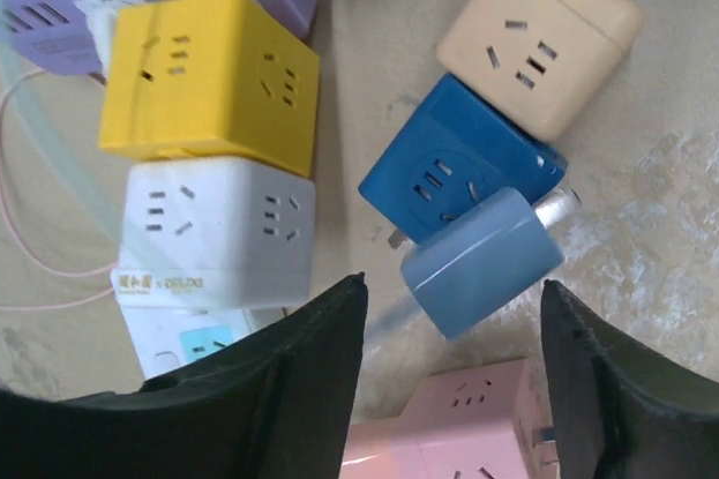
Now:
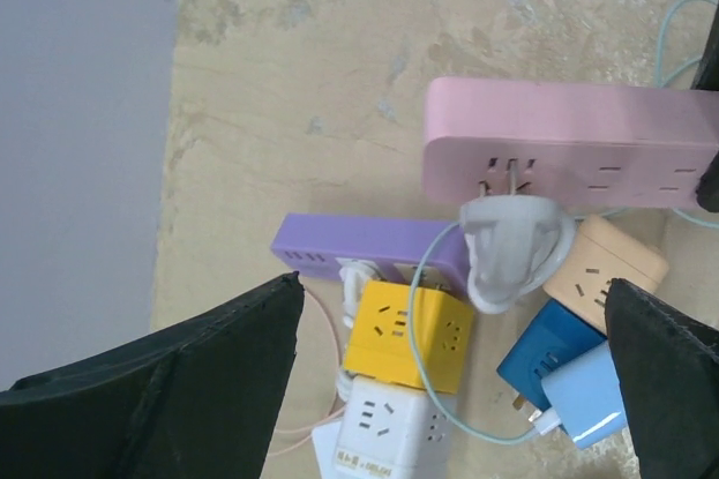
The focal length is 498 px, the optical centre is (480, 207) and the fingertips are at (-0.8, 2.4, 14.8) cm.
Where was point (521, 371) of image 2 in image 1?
[394, 187]
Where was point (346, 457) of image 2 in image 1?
[133, 281]
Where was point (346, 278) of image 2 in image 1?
[96, 28]
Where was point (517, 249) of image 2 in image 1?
out of view
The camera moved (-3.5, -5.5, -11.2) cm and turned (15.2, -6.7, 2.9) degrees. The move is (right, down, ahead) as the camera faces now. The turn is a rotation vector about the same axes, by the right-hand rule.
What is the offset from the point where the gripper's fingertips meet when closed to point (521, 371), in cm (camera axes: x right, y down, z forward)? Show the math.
Match in image 1: (394, 187)
Lens distortion: small
Without the rotation = (394, 187) rotated by (-15.2, 6.7, -2.9) degrees = (454, 324)
Parallax in x = 454 - 521 = -67 px
Pixels from centre = 454 - 480 = -26 px
Depth = (focal length * move right - pixels from centre * move ahead) / parallax = (498 * (-3.5) - (-26) * (-11.2)) / (-67) = (-1743 - 291.2) / (-67) = -2034.2 / (-67) = 30.4 cm
Right of the camera = (x - centre x) * depth / focal length = (521 - 480) * 30.4 / 498 = 2.5 cm
Down from the camera = (y - centre y) * depth / focal length = (371 - 207) * 30.4 / 498 = 10.0 cm
From the fingertips = (right, down, depth) - fingertips = (2.5, 10.0, 30.4) - (-0.8, 2.4, 14.8) = (3.3, 7.6, 15.6) cm
Between the fingers? no
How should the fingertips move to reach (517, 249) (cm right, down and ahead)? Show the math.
Match in image 1: out of view, so can't triangulate
Depth ≈ 15.7 cm
Right of the camera = (x - centre x) * depth / focal length = (517 - 480) * 15.7 / 498 = 1.2 cm
Down from the camera = (y - centre y) * depth / focal length = (249 - 207) * 15.7 / 498 = 1.3 cm
From the fingertips = (right, down, depth) - fingertips = (1.2, 1.3, 15.7) - (-0.8, 2.4, 14.8) = (2.0, -1.1, 0.9) cm
Between the fingers? maybe
